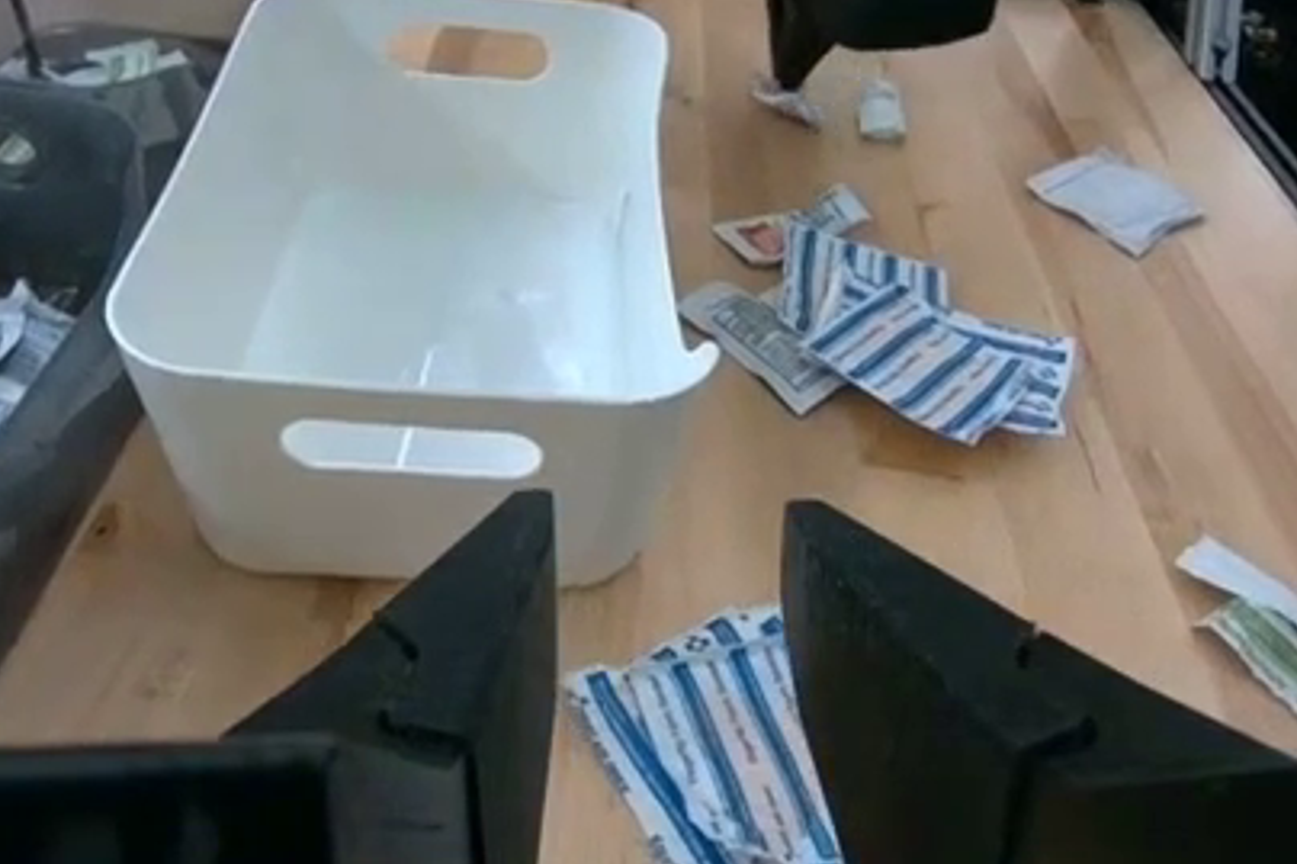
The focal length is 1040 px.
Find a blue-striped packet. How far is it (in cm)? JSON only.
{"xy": [887, 345], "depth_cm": 35.5}
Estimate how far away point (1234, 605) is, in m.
0.30
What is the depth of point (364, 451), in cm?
25.2
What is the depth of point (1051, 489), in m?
0.33
